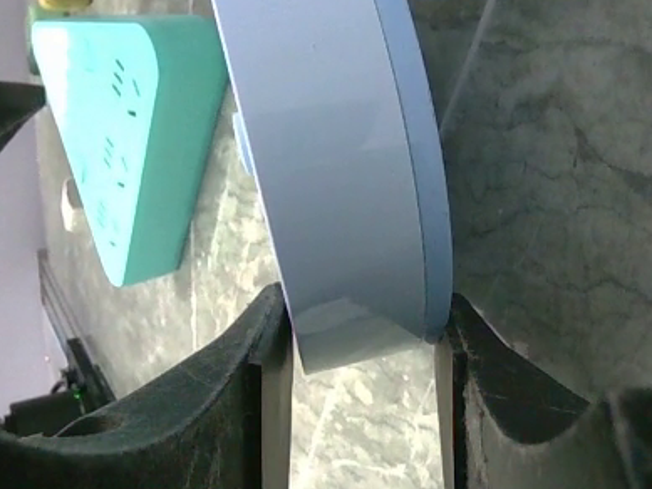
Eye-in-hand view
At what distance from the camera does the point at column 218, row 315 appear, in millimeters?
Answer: 310 mm
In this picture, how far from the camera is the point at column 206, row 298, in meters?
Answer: 0.322 m
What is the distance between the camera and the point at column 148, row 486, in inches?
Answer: 2.5 in
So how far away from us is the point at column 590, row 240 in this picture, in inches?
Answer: 4.8 in
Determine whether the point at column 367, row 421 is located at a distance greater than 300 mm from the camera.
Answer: no
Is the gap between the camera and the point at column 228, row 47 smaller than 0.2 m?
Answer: yes
